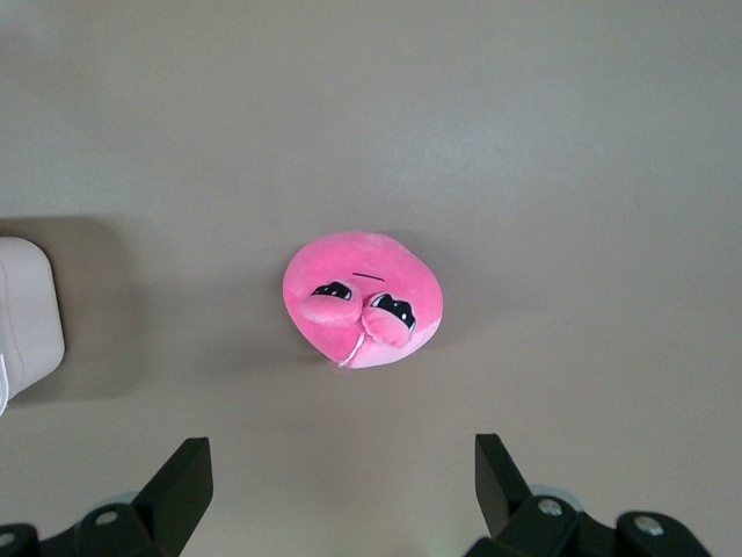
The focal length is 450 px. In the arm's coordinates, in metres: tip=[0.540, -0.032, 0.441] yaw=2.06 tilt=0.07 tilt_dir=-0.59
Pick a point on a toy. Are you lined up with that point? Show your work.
Toy: at (362, 299)
Where the gripper would land: (377, 299)
Gap right in the picture ≈ -0.015 m
Gap up in the picture ≈ -0.003 m
Picture right, in the arm's axes = (cos(yaw), sin(yaw)) = (cos(2.06), sin(2.06)) = (-0.470, 0.883)
Picture up, in the arm's axes = (-sin(yaw), cos(yaw)) = (-0.883, -0.470)
Move = gap right · picture right + gap up · picture up = -0.015 · (-0.470, 0.883) + (-0.003) · (-0.883, -0.470) = (0.010, -0.012) m
New position = tip + move = (0.540, -0.032) + (0.010, -0.012) = (0.550, -0.044) m
Length of the move = √(0.010² + (-0.012)²) = 0.016 m
Lined up (within 0.02 m)? 0.016 < 0.02, so yes
